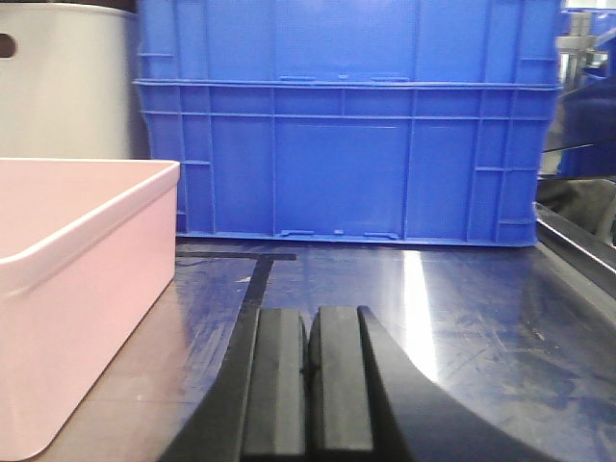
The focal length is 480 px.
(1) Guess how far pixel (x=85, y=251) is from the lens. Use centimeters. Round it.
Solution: 26
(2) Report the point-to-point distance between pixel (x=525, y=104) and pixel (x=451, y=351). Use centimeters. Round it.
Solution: 28
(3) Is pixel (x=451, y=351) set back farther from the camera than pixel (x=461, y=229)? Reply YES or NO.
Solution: NO
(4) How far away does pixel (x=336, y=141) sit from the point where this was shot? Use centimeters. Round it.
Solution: 49
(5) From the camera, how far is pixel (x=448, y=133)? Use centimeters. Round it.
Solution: 49
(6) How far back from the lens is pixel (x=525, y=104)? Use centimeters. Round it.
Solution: 48
